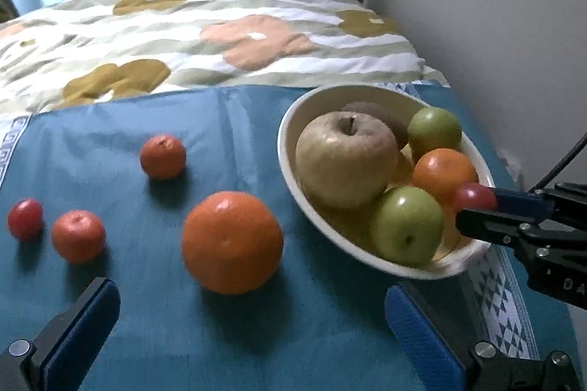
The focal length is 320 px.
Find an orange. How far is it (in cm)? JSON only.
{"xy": [232, 242], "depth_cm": 16.5}
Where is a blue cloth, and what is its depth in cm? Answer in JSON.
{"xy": [231, 390], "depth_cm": 15.7}
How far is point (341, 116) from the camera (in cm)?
21.1
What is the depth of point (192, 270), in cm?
17.3
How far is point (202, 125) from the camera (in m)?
0.284
